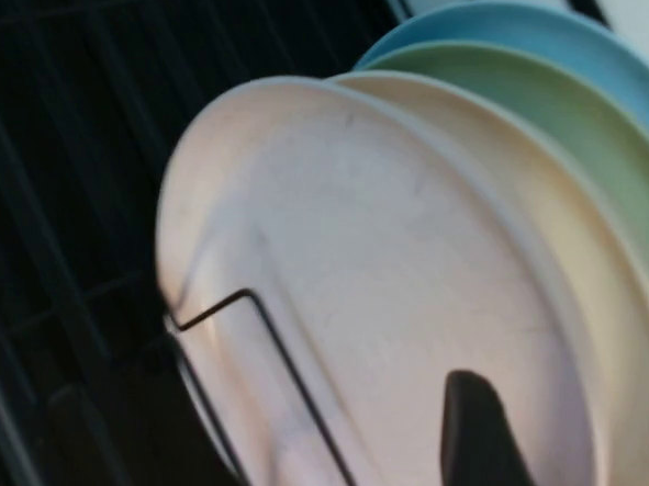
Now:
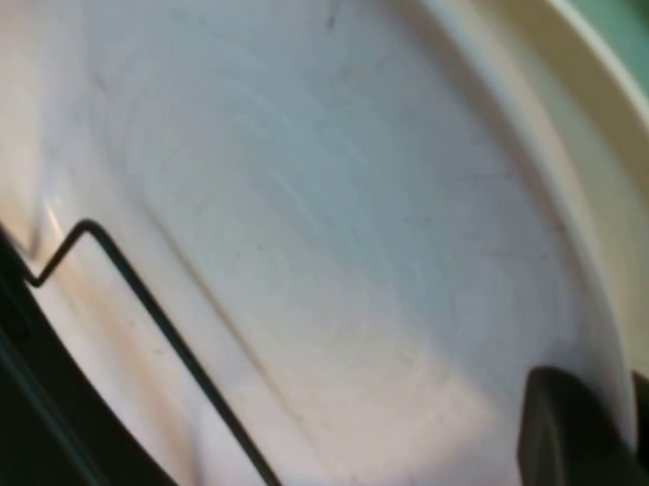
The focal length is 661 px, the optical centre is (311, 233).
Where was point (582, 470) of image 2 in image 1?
on the gripper
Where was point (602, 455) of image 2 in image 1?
on the gripper
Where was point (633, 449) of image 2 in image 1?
on the gripper
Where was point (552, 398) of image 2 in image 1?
on the gripper
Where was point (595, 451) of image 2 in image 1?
on the gripper
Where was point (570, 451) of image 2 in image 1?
on the gripper
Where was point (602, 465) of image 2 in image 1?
on the gripper
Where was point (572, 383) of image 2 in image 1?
on the gripper
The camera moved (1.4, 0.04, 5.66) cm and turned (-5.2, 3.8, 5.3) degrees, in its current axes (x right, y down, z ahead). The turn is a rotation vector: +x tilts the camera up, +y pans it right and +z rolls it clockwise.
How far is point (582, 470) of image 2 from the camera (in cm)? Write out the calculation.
In image 1: it moves with the camera, so can't triangulate
Estimated depth ~ 8.2 cm
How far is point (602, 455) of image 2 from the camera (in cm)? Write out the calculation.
In image 1: it moves with the camera, so can't triangulate
Estimated depth ~ 8.6 cm
